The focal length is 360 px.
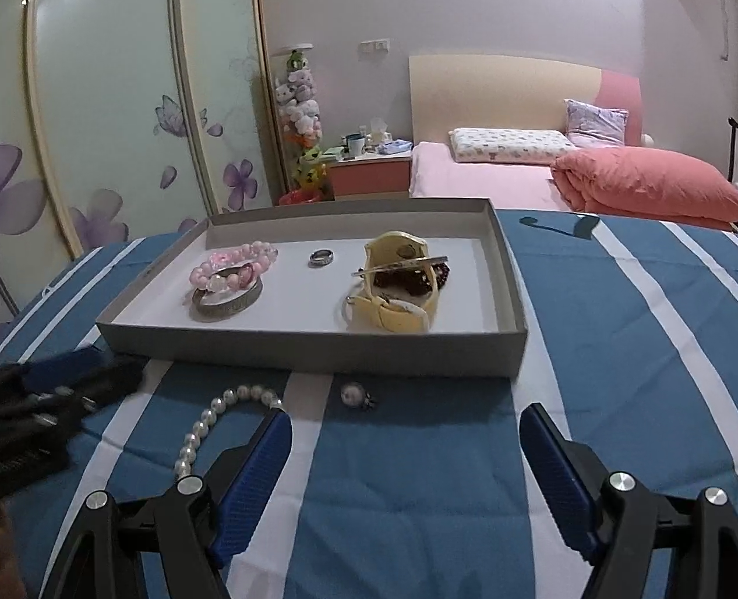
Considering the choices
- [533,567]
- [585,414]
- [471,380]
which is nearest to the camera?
[533,567]

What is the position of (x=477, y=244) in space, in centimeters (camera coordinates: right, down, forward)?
(10.0, -5.2, 32.2)

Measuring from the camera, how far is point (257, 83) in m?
1.831

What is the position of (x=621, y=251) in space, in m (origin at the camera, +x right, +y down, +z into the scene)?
(0.251, -0.052, 0.295)

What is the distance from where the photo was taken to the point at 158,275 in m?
0.325

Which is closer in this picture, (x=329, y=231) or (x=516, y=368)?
(x=516, y=368)

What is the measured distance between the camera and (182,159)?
1320mm

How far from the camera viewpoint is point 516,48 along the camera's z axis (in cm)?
161.8

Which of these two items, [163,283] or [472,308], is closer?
[472,308]

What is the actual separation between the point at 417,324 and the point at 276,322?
4.25 inches

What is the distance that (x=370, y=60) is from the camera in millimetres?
1818

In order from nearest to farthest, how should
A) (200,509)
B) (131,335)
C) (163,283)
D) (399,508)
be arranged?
(200,509) < (399,508) < (131,335) < (163,283)

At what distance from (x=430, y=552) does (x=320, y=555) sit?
0.047 metres

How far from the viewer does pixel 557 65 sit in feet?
5.161

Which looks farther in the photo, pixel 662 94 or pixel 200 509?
pixel 662 94

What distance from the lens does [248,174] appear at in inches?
73.29

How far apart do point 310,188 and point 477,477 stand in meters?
2.137

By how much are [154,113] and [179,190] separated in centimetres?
35.8

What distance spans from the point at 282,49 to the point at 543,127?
1.640 meters

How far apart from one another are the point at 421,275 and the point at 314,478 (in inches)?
6.65

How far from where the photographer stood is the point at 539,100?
5.613 feet

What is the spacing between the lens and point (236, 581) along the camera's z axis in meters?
0.114

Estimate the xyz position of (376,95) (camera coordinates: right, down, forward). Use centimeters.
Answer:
(1.8, -124.1, 194.2)
